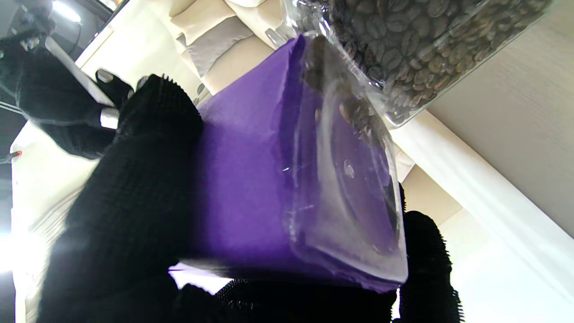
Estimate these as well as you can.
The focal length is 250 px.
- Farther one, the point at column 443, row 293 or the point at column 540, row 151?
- the point at column 540, row 151
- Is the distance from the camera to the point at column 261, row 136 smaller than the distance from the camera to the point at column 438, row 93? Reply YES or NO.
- YES
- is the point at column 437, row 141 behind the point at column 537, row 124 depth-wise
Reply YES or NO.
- YES
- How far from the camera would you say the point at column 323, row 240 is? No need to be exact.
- 6 centimeters
